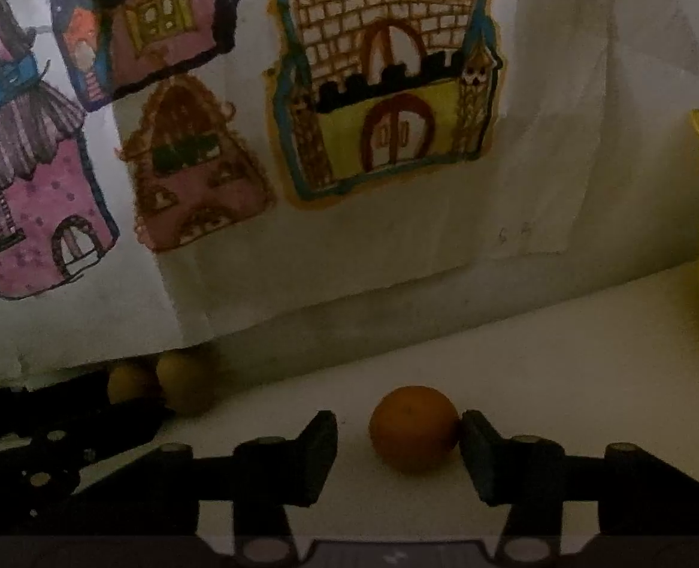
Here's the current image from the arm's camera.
| nearer item, the surface at (x=176, y=151) vs the surface at (x=375, y=159) | the surface at (x=176, y=151) |
| distant one of the surface at (x=678, y=289), the surface at (x=481, y=120) | the surface at (x=678, y=289) |
| depth to the surface at (x=58, y=64) | 4.2 inches |
| more distant: the surface at (x=469, y=563) or the surface at (x=487, y=511) | the surface at (x=487, y=511) |
| point-to-point distance the surface at (x=176, y=151)–the surface at (x=678, y=289) | 10.7 inches |
